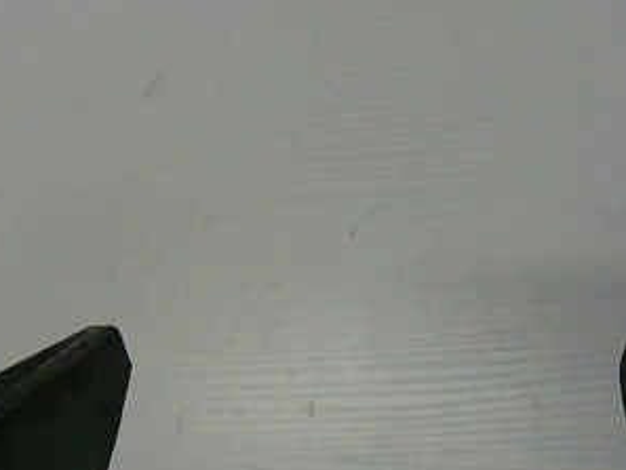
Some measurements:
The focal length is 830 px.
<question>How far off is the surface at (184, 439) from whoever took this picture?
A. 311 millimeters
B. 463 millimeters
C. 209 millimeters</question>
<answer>A.</answer>
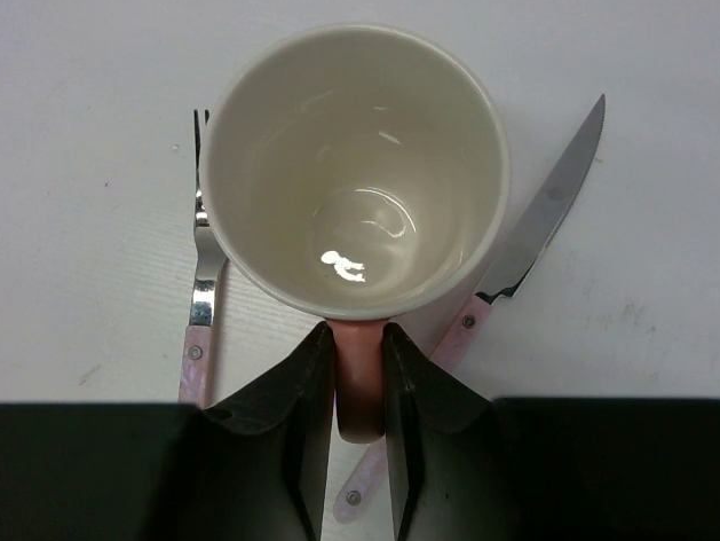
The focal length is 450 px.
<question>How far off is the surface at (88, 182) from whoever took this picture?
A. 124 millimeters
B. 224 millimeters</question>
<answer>B.</answer>
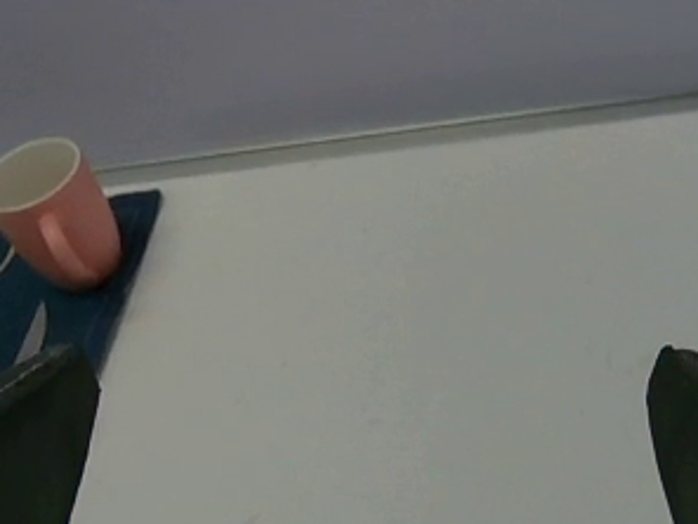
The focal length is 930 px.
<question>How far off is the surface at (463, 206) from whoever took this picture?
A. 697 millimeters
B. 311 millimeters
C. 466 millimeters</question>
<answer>A.</answer>
